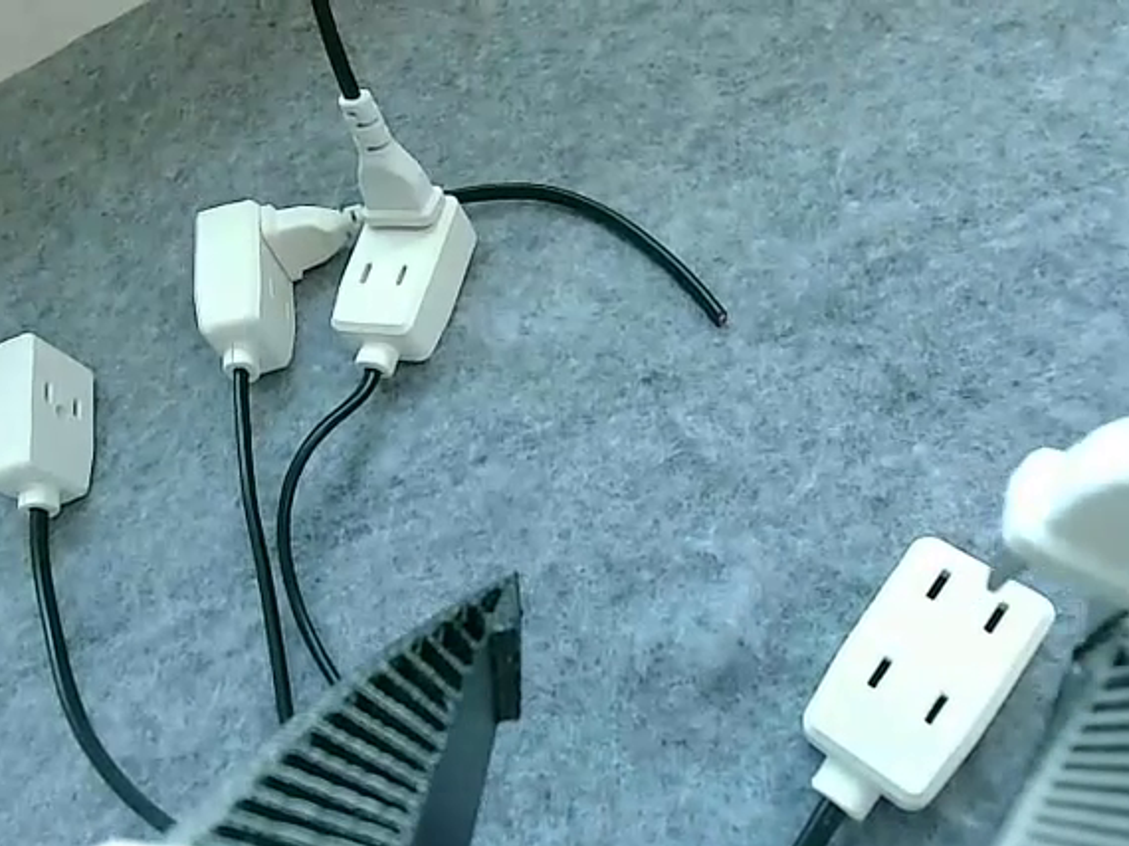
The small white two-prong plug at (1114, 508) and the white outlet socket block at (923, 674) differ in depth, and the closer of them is the small white two-prong plug.
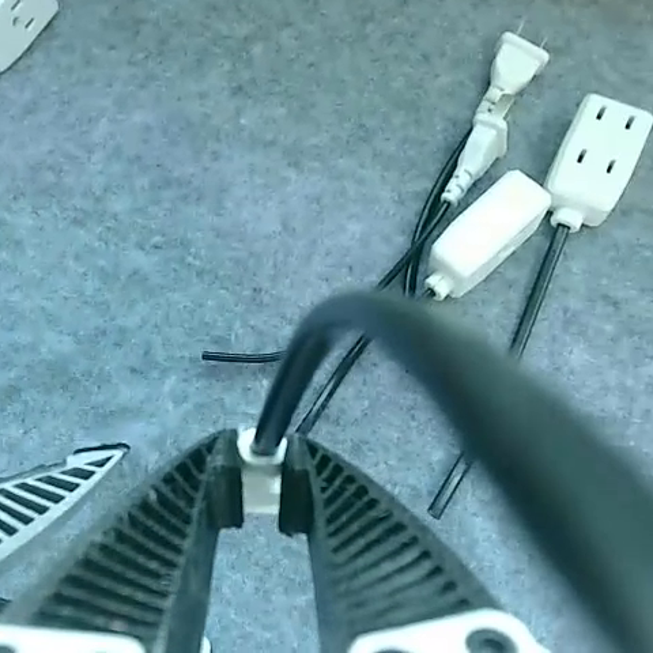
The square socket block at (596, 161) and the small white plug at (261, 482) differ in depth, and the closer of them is the small white plug.
